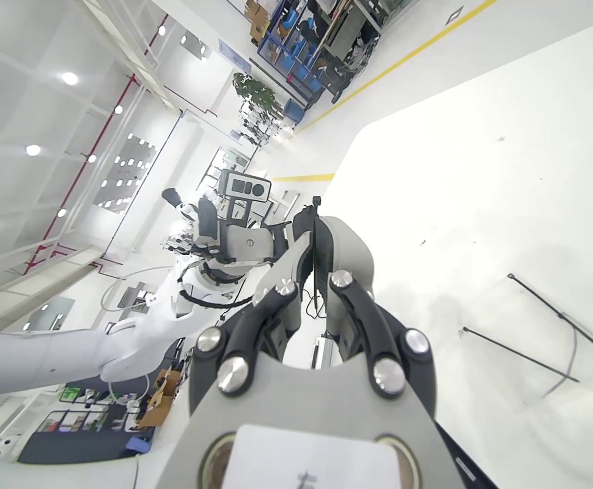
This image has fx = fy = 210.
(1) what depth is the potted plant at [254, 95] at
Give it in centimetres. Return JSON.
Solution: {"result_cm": 471.9}
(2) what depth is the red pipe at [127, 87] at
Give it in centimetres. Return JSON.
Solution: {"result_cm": 537.0}
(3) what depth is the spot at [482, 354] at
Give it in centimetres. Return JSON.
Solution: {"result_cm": 24.5}
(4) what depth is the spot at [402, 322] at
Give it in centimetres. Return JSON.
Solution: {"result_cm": 33.6}
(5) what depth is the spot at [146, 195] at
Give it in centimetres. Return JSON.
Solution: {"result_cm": 591.4}
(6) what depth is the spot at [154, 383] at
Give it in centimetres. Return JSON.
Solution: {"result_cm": 377.4}
